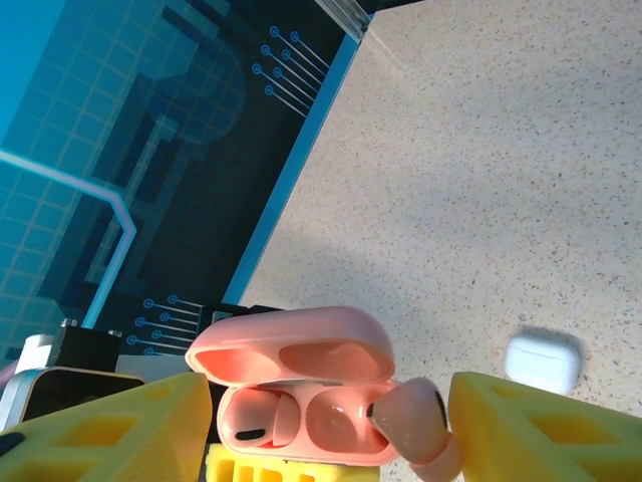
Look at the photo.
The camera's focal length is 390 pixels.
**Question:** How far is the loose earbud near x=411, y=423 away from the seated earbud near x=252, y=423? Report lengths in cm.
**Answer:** 4.4

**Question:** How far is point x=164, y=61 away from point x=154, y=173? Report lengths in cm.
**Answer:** 17.5

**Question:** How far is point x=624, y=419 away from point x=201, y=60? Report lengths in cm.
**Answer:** 71.1

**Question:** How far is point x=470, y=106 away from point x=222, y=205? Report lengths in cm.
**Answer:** 45.6

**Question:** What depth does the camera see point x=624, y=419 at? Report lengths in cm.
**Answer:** 6.6

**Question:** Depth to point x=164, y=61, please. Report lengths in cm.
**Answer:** 61.1

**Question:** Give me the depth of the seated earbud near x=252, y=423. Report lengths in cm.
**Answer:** 10.4

